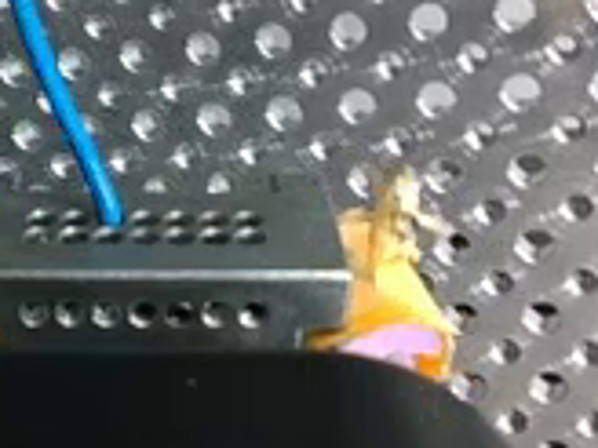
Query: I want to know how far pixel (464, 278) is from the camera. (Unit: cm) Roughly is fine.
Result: Maybe 30 cm.
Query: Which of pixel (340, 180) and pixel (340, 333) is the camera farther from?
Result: It would be pixel (340, 180).
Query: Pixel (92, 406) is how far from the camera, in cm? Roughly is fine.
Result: Approximately 8 cm.
